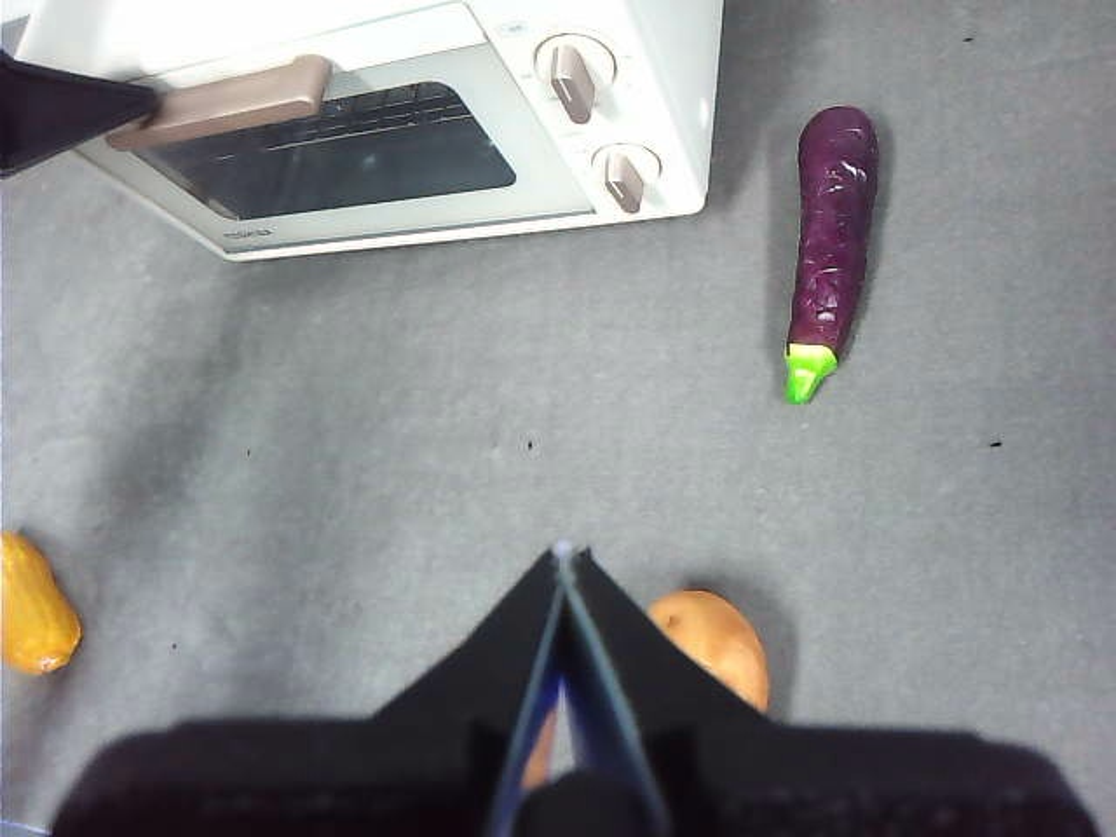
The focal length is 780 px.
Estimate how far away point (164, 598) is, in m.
0.540
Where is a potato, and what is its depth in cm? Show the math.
Pixel: (715, 644)
Edge pixels: (665, 594), (770, 677)
Size in the image = √((770 - 665)² + (677 - 594)²) = 134 px
Physical size ≈ 6.0 cm
Depth = focal length × physical size / size in the image = 780 × 6.0 / 134 = 34.9 cm
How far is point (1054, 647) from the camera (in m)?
0.351
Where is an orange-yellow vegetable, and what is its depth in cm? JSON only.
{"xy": [32, 607], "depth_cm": 53.6}
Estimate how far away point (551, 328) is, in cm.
50.1
